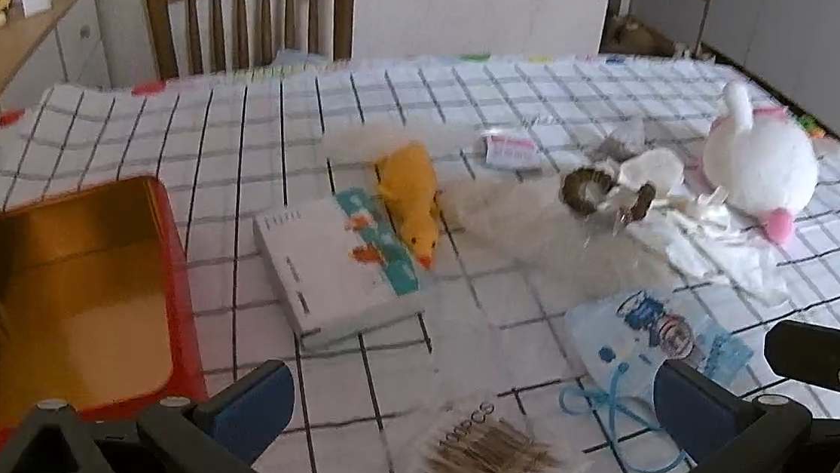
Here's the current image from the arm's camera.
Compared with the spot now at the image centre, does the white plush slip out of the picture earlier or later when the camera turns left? earlier
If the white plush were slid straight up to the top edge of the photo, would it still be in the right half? yes
